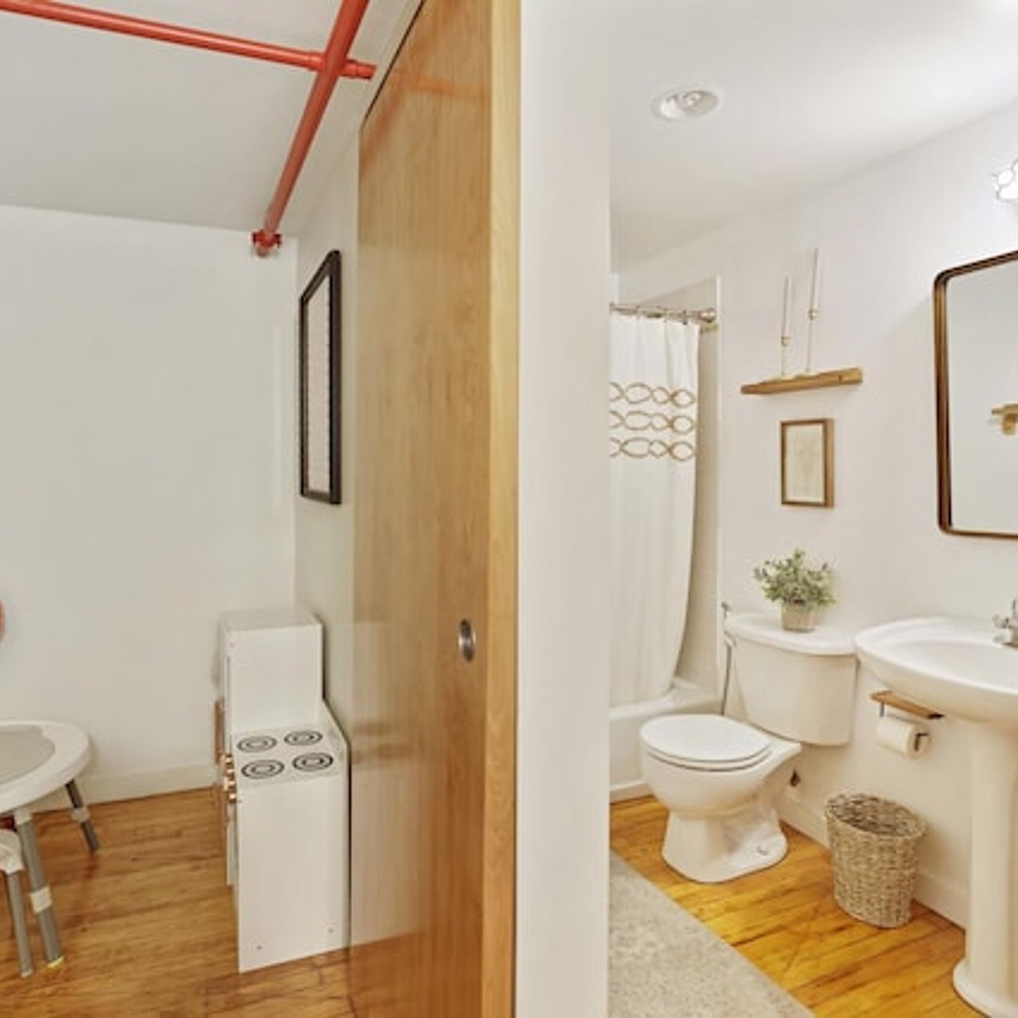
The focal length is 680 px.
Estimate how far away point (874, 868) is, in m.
2.023
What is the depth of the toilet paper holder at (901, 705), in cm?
209.2
